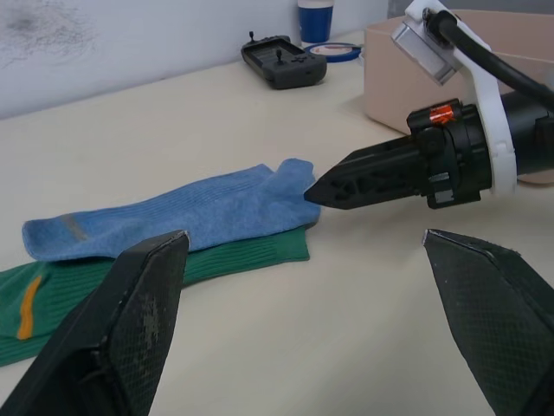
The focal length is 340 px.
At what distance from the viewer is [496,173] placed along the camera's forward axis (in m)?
0.174

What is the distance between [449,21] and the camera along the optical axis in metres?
0.152

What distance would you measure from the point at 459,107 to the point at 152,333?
0.184m

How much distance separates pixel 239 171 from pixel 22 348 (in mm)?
196

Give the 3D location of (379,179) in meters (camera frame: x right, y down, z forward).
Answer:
(0.060, -0.016, 0.201)

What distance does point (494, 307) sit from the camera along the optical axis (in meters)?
0.070

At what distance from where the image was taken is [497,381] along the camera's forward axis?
0.227 ft

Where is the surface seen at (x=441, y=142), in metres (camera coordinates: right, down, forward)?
(0.086, -0.034, 0.178)

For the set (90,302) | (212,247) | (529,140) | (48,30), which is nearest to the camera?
(90,302)

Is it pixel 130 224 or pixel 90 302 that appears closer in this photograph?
pixel 90 302

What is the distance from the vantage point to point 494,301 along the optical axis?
0.070 meters

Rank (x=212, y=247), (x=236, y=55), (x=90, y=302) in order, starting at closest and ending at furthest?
(x=90, y=302)
(x=212, y=247)
(x=236, y=55)

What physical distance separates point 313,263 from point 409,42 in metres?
0.142

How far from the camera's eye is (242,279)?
0.223 metres

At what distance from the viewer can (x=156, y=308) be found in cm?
7.4

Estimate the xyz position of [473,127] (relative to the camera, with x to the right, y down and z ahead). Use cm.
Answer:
(10.2, -4.1, 17.6)

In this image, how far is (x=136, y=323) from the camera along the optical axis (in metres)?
0.065

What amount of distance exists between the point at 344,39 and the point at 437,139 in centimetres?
71.7

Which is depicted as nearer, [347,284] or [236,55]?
[347,284]

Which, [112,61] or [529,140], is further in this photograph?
[112,61]

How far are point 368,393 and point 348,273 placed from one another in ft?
0.250

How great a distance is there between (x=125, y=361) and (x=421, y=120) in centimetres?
18.0

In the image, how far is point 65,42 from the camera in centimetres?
51.7
